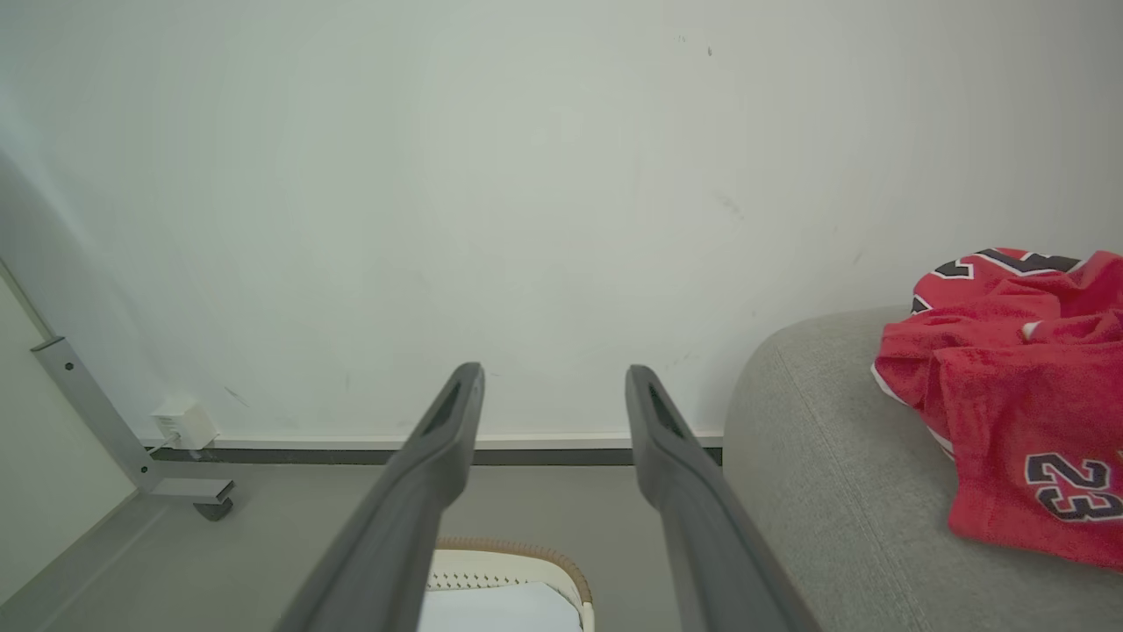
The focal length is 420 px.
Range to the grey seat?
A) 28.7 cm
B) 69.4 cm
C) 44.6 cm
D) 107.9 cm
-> A) 28.7 cm
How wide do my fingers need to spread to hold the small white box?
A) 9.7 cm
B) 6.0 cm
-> A) 9.7 cm
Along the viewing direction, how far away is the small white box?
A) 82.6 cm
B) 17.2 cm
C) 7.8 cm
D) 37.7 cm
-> A) 82.6 cm
